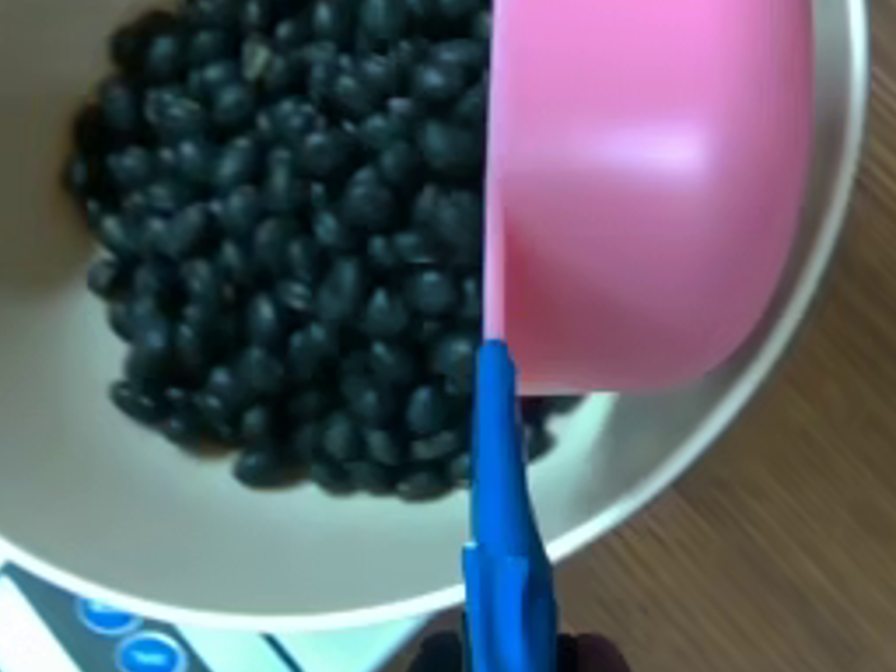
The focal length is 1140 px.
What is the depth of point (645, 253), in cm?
12.7
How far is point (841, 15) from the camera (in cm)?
16.0
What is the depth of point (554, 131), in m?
0.12
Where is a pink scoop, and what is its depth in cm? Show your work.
Pixel: (656, 43)
Opposite edges: (491, 84), (809, 96)
Apparent size = √((809 − 491)² + (96 − 84)²) = 318 px
Real size ≈ 3.6 cm
Depth = focal length × real size / apparent size = 1140 × 3.6 / 318 = 12.9 cm
